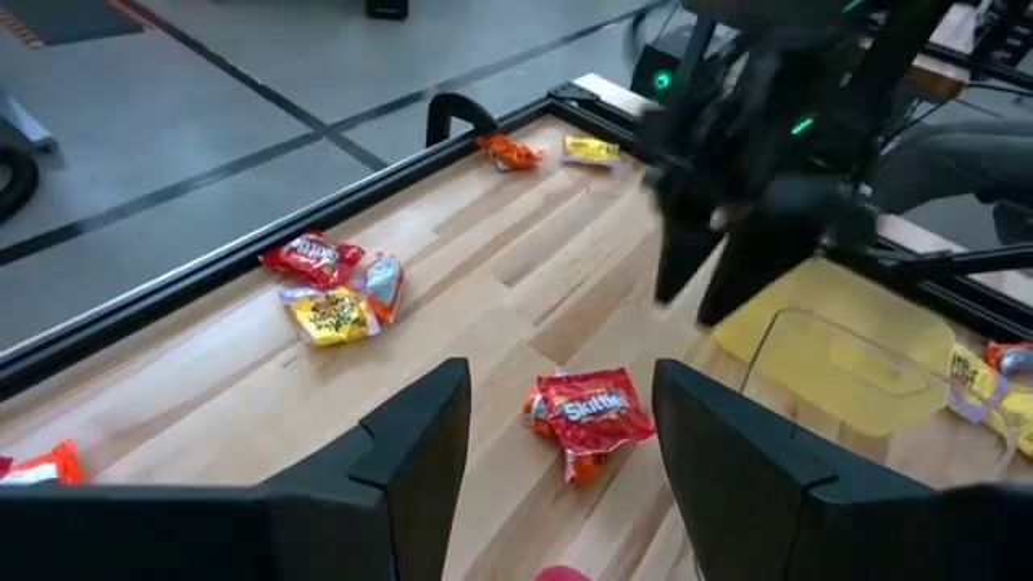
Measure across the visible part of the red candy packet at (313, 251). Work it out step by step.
Actual span ~ 4.7 cm
Edge pixels: (303, 280), (320, 232)
Span in pixels = sqrt((320 - 303)**2 + (280 - 232)**2) = 51 px
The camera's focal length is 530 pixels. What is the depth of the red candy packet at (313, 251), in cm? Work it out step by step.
Distance from the camera = focal length * actual span / span in pixels = 530 * 4.7 / 51 = 48.8 cm
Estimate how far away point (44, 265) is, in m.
1.534
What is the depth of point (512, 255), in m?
0.553
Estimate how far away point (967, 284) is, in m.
0.612
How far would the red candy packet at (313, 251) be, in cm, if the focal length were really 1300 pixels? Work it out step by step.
Distance from the camera = focal length * actual span / span in pixels = 1300 * 4.7 / 51 = 119.8 cm
